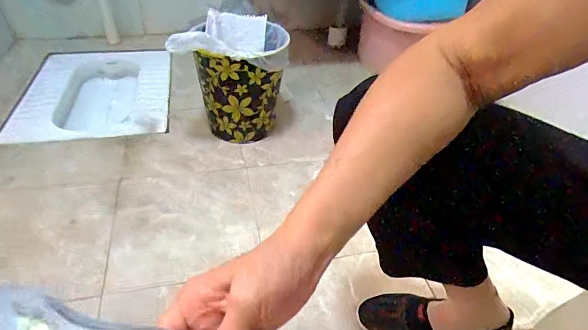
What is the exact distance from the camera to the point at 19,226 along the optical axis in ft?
2.47

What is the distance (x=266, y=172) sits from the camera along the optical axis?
37.23 inches

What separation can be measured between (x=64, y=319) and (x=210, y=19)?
89.5cm

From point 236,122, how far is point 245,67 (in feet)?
0.54

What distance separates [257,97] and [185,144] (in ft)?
0.81

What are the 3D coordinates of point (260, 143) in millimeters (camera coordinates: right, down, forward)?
(-96, -60, 1031)

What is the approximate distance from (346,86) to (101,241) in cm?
97.0

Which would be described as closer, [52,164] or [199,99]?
[52,164]

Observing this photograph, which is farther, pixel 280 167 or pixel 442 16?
pixel 442 16

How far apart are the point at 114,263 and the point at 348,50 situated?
3.518 ft

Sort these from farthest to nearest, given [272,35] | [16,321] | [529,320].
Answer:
[272,35] → [529,320] → [16,321]

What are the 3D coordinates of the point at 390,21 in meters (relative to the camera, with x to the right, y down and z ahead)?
(0.311, -0.464, 1.204)

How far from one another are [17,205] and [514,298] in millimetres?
1039

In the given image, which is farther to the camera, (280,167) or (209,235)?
(280,167)

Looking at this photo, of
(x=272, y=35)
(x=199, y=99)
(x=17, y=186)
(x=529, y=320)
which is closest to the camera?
(x=529, y=320)

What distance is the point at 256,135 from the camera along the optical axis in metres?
1.04

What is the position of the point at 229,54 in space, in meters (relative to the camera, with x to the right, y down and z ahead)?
(-0.146, -0.250, 0.827)

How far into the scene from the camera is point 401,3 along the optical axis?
3.755 feet

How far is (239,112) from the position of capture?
94.9cm

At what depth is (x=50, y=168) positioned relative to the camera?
879 millimetres

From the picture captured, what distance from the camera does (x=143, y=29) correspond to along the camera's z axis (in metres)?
2.20

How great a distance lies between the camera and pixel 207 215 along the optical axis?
2.732 ft

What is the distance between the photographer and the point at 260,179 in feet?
3.04
